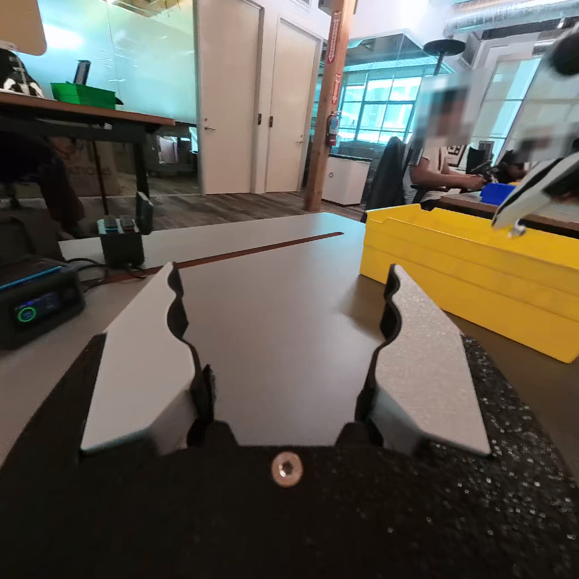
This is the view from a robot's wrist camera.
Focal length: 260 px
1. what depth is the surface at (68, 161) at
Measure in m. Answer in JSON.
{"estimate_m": 2.845}
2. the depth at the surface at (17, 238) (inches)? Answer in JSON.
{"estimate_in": 9.5}
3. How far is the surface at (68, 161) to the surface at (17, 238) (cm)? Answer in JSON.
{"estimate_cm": 367.4}
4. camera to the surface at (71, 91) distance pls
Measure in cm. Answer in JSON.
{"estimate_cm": 135.3}
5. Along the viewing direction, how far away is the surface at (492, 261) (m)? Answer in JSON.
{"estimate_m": 0.304}
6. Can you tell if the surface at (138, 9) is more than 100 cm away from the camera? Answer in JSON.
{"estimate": true}
